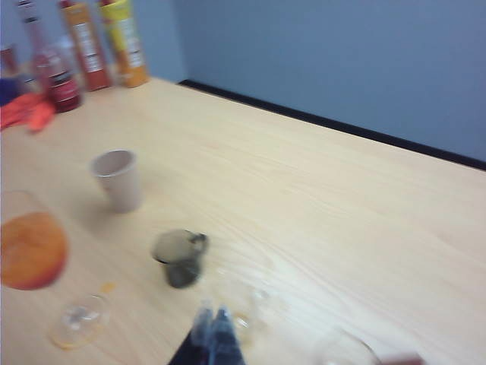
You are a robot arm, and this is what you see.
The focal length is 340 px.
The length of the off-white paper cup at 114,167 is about 10.7 cm.
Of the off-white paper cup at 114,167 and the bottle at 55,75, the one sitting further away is the bottle.
